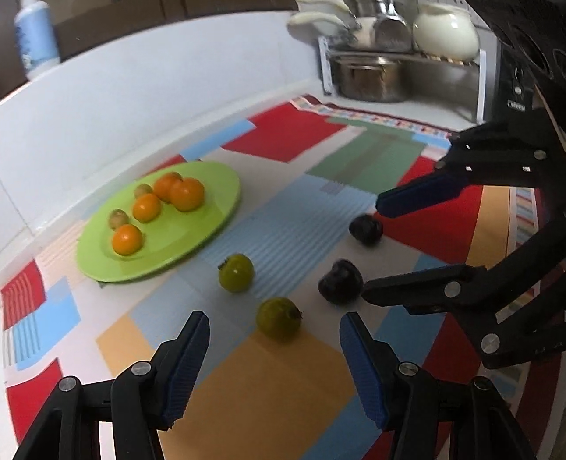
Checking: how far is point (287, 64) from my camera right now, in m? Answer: 0.544 m
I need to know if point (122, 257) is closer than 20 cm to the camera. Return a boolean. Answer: false
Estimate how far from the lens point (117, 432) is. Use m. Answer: 0.042 m
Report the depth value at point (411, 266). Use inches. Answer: 7.8 in
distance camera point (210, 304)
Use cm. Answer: 19.8 cm
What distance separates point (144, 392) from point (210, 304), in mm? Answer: 138 mm
